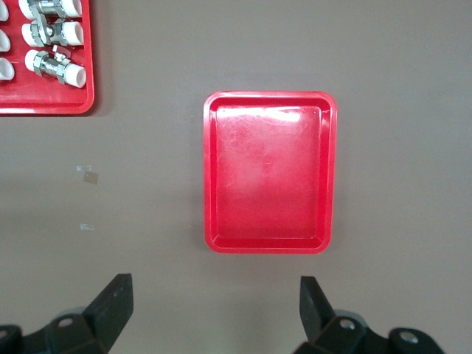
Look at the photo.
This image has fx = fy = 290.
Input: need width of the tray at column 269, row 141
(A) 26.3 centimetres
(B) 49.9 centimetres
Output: A
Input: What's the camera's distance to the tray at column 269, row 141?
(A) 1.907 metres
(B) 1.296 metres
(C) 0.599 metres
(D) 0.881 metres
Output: C
